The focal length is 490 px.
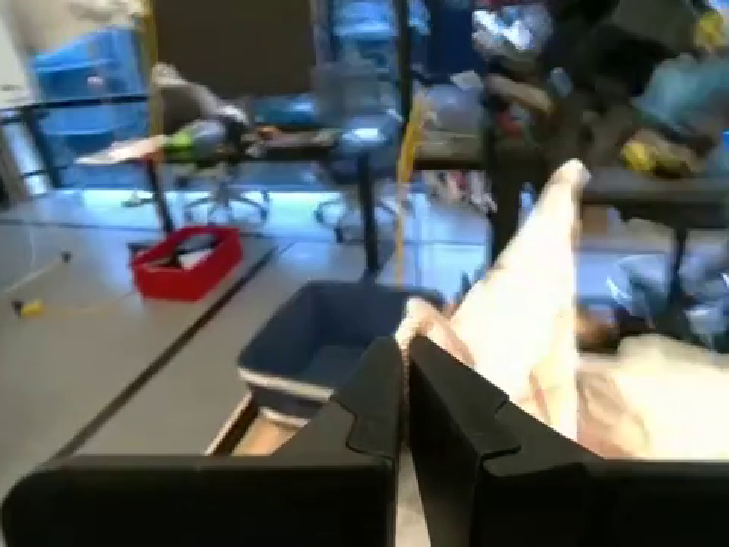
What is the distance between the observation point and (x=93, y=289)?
2.797m

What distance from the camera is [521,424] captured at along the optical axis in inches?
2.62

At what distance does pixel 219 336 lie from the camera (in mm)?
2315

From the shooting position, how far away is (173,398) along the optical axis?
1937 millimetres

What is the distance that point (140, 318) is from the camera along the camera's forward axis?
98.44 inches

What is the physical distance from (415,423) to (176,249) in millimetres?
3004

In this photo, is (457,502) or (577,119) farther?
(577,119)

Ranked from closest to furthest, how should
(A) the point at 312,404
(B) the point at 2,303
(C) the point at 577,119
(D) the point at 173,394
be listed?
(C) the point at 577,119 → (A) the point at 312,404 → (D) the point at 173,394 → (B) the point at 2,303

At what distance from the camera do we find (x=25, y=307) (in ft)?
8.658

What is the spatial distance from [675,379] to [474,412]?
941 mm

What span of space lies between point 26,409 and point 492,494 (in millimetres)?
2401

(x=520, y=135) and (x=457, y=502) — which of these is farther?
(x=520, y=135)

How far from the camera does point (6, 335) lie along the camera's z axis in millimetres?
2429

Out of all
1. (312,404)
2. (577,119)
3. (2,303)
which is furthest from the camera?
(2,303)

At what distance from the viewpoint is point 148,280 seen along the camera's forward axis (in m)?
2.616

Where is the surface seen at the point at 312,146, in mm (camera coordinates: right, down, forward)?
(-220, -526, 2035)

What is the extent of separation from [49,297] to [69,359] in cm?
75.2

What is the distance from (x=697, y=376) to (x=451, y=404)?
96.5 centimetres

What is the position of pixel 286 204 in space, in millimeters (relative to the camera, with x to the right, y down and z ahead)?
(-557, -489, 3464)

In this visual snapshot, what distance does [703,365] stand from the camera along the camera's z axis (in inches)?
34.43

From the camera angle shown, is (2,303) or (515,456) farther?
(2,303)

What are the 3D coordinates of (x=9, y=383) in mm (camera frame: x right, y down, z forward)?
(-1565, 486, 2078)

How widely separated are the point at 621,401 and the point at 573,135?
575mm
